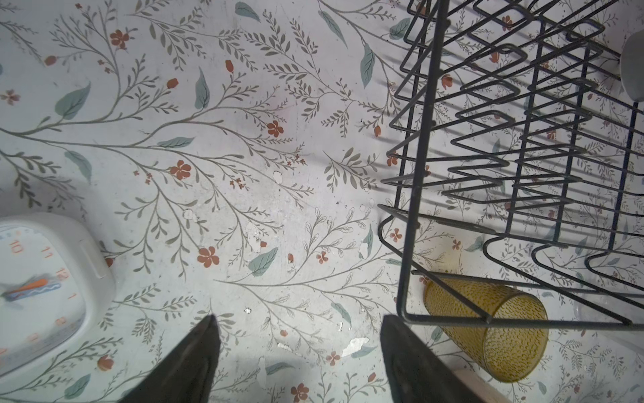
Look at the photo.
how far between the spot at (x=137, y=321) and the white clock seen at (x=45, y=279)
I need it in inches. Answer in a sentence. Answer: The 3D distance between the spot at (x=137, y=321) and the white clock seen at (x=45, y=279) comes to 2.7 in.
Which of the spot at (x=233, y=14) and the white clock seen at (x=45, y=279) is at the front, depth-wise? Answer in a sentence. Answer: Weighing the spot at (x=233, y=14) against the white clock seen at (x=45, y=279) for camera distance, the nearer is the white clock seen at (x=45, y=279).
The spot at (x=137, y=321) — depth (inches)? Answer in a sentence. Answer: The distance between the lens and the spot at (x=137, y=321) is 7.6 in.
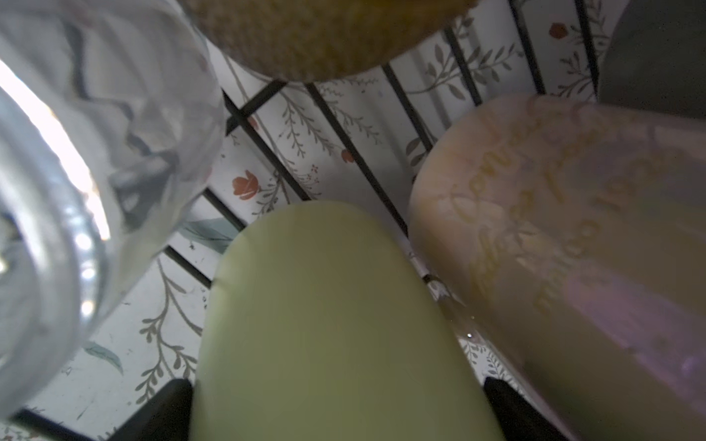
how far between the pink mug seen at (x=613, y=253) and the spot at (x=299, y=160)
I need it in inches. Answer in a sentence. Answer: The 3D distance between the pink mug seen at (x=613, y=253) and the spot at (x=299, y=160) comes to 4.5 in.
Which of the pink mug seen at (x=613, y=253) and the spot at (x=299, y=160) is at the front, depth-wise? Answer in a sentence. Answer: Weighing the pink mug seen at (x=613, y=253) against the spot at (x=299, y=160) for camera distance, the nearer is the pink mug seen at (x=613, y=253).
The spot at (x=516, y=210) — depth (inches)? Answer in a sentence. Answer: The distance between the lens and the spot at (x=516, y=210) is 3.4 in.
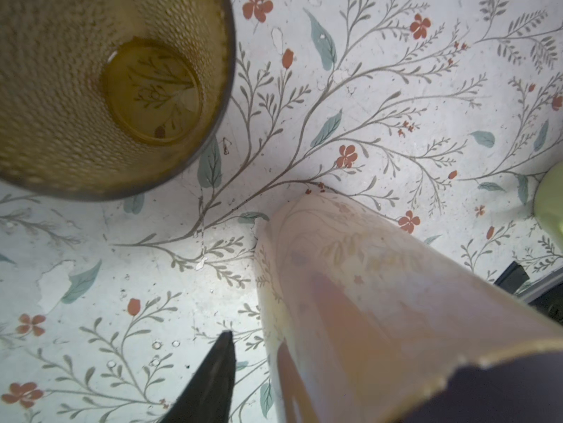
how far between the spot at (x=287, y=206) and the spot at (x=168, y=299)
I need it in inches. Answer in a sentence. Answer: The 3D distance between the spot at (x=287, y=206) and the spot at (x=168, y=299) comes to 3.6 in.
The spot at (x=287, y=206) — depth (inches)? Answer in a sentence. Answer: The distance between the lens and the spot at (x=287, y=206) is 5.9 in.
